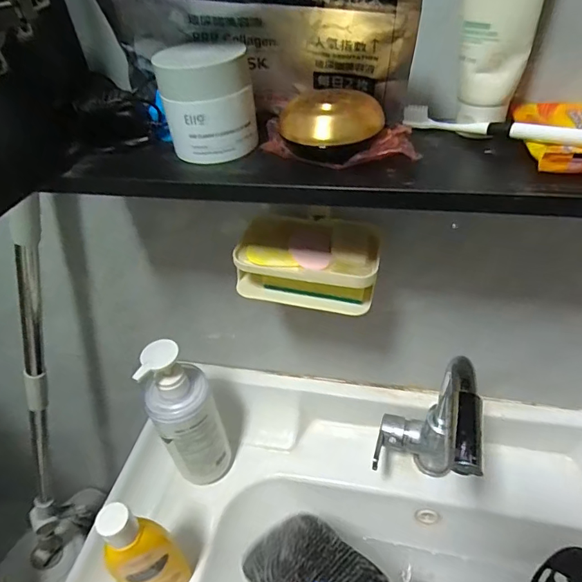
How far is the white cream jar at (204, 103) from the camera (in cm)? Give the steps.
Edges: (204, 43), (204, 164)
True size ≈ 9.6 cm
Apparent size = 164 - 43 = 121 px
Focal length ≈ 460 px
Distance = focal length * true size / apparent size = 460 * 9.6 / 121 = 36.5 cm
